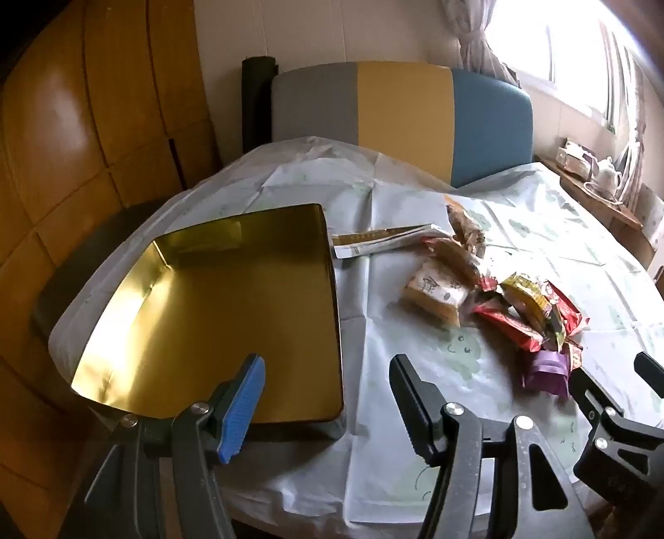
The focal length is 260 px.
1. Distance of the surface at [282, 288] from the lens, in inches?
Approximately 11.4 in.
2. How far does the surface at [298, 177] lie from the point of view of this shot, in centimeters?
The depth is 57.2 cm.
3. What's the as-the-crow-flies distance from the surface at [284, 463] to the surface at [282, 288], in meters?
My estimate is 0.188 m.
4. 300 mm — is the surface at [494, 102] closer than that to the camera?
No
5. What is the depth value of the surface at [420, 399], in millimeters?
77 mm, roughly.
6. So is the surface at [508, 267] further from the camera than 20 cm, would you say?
Yes
